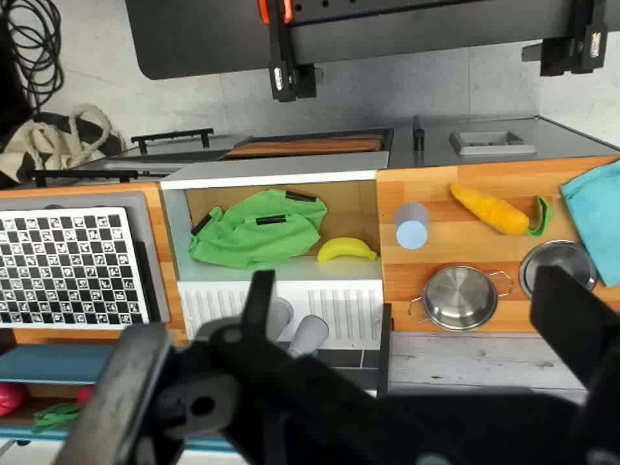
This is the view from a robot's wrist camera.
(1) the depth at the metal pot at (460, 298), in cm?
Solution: Roughly 67.1cm.
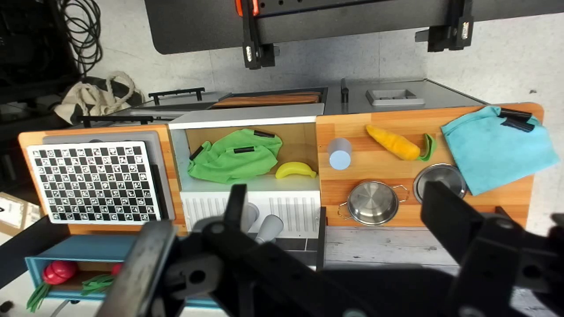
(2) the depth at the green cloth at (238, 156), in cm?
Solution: Roughly 78.2cm.
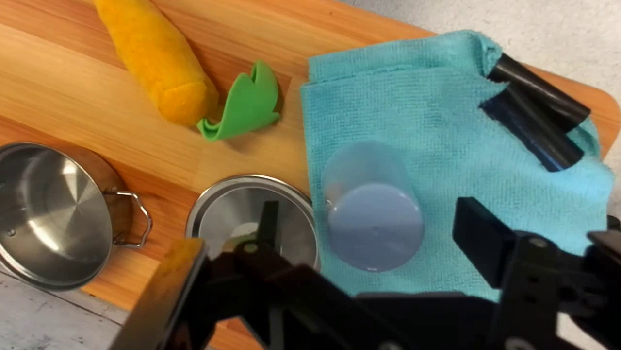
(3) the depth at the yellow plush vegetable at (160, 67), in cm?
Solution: Roughly 18.0cm.
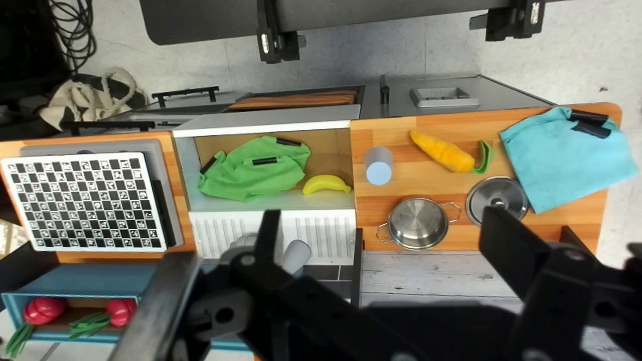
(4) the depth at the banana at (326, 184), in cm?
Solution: Roughly 74.7cm.
